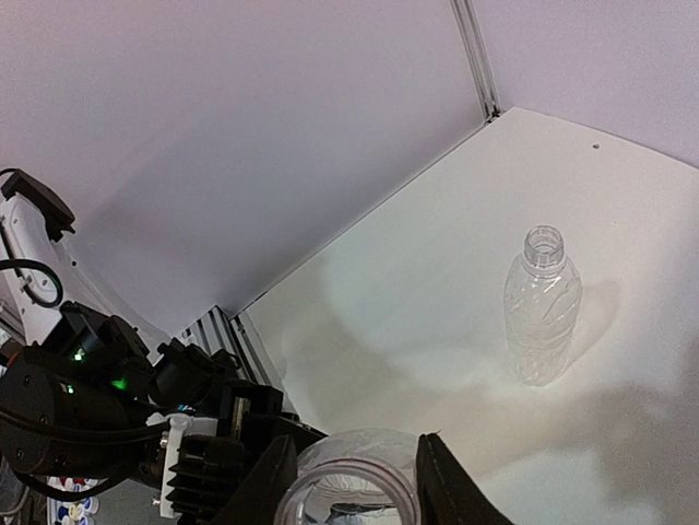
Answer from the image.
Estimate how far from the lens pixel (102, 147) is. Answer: Roughly 44.1 centimetres.
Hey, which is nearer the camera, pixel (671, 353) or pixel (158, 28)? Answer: Pixel (671, 353).
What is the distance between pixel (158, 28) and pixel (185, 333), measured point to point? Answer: Roughly 52.5 centimetres.
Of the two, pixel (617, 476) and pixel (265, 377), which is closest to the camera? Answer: Pixel (617, 476).
